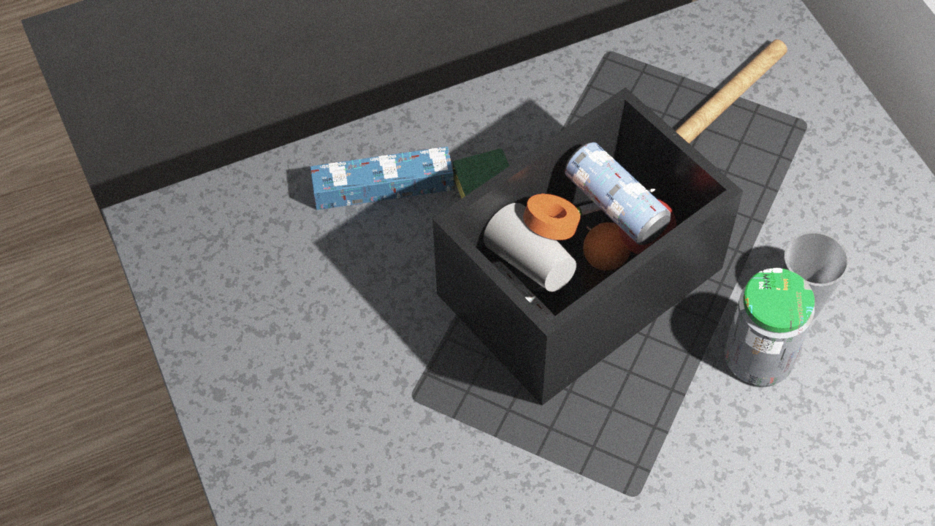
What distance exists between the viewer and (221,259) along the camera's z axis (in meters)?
1.79

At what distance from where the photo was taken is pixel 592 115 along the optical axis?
169.1 centimetres

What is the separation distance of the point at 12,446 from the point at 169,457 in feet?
0.92

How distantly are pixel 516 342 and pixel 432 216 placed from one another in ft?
0.89

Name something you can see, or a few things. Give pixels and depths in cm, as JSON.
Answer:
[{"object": "cup", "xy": [817, 264], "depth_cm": 171.5}]

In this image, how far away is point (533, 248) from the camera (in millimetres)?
1644

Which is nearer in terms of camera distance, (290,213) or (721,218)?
(721,218)

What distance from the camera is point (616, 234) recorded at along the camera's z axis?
5.672 ft

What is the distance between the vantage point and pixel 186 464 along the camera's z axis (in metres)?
2.45

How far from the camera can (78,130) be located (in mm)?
2014

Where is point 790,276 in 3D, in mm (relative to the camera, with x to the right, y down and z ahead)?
(366, 15, 1599)

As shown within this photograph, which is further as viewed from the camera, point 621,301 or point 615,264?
point 615,264

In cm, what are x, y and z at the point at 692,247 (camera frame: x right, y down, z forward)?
(26.2, -1.8, 164.5)

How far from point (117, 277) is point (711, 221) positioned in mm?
1388

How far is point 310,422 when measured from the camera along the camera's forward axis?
5.472 feet

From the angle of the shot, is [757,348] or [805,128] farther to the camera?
[805,128]

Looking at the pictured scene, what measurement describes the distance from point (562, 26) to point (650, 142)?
629 millimetres

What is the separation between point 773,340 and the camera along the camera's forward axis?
1585 millimetres
